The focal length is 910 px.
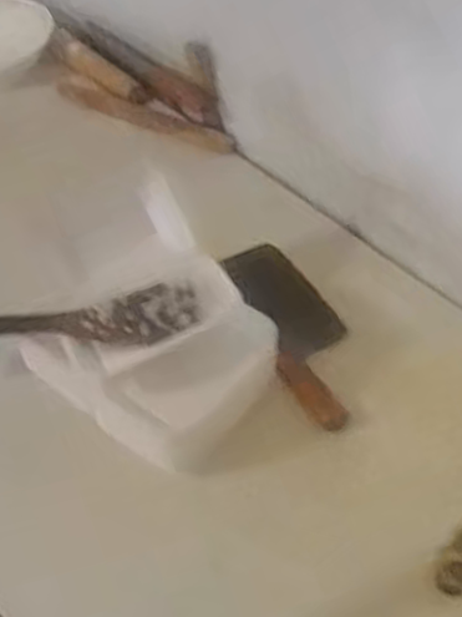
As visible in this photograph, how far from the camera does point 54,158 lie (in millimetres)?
1286

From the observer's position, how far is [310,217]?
46.45 inches

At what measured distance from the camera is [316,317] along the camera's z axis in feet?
3.560

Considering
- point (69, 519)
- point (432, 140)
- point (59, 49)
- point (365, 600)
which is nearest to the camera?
point (365, 600)

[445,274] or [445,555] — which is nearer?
[445,555]

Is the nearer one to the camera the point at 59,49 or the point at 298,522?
the point at 298,522

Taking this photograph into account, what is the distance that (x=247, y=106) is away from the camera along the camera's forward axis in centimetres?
119.5

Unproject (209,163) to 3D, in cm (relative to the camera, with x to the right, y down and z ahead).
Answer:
(-2.7, -18.9, 122.8)

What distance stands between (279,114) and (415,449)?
496 mm

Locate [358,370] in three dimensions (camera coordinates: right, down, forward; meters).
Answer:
(0.141, 0.070, 1.003)

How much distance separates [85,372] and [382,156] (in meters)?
0.479

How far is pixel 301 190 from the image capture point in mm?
1184

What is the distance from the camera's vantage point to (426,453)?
2.901 feet

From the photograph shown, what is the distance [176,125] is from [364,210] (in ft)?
1.013

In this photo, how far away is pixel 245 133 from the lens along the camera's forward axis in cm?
121.1

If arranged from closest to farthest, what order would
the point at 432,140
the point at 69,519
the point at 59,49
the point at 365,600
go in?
1. the point at 365,600
2. the point at 69,519
3. the point at 432,140
4. the point at 59,49

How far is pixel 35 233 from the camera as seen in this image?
122.9 cm

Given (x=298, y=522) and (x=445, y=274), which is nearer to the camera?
(x=298, y=522)

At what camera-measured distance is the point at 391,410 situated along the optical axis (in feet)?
3.112

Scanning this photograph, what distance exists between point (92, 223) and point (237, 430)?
419 millimetres

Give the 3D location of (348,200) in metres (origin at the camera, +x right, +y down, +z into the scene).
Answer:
(0.148, -0.135, 1.159)

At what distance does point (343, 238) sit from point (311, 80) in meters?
0.195

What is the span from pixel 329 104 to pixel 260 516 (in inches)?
21.30
